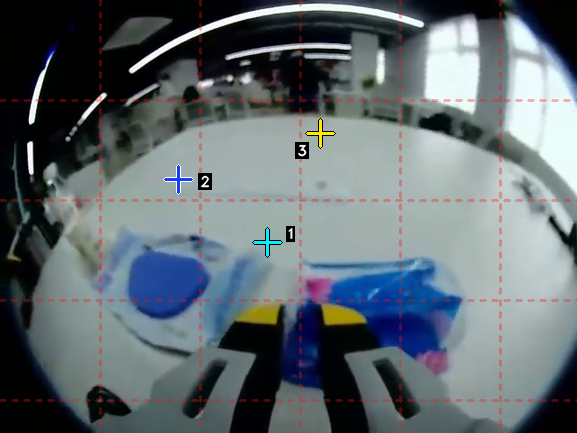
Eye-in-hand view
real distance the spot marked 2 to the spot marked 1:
0.272 m.
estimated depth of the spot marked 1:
0.202 m.
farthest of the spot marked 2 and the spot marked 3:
The spot marked 3.
